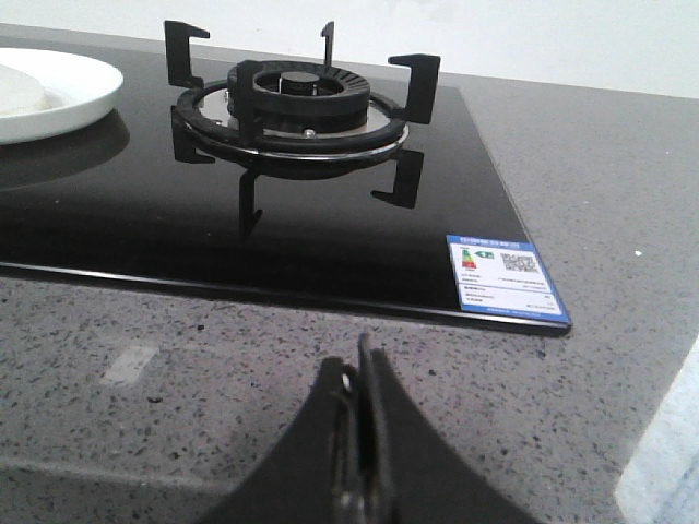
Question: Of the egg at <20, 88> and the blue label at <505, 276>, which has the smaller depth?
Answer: The blue label.

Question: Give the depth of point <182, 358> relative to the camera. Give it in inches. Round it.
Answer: 8 inches.

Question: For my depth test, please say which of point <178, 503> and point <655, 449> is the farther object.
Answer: Point <655, 449>.

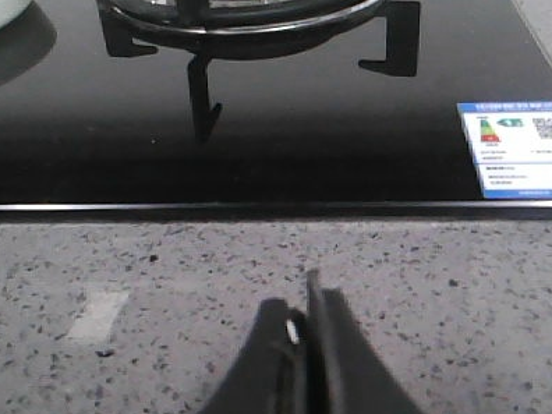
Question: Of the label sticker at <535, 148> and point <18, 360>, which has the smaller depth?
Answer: Point <18, 360>.

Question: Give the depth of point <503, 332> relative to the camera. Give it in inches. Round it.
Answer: 7 inches.

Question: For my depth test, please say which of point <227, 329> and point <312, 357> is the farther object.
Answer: Point <227, 329>.

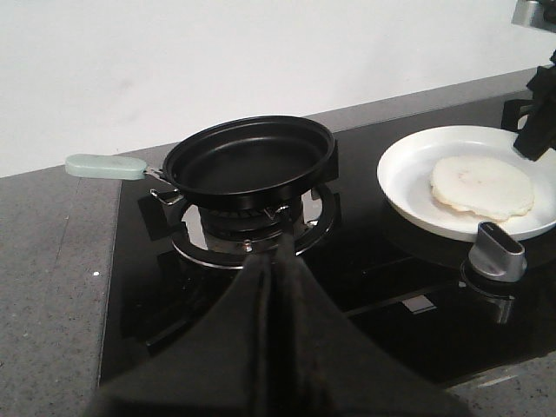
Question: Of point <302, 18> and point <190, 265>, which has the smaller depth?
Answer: Point <190, 265>.

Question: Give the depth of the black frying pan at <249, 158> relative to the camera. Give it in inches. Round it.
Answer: 18 inches.

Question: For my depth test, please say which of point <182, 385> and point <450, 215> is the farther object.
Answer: Point <450, 215>.

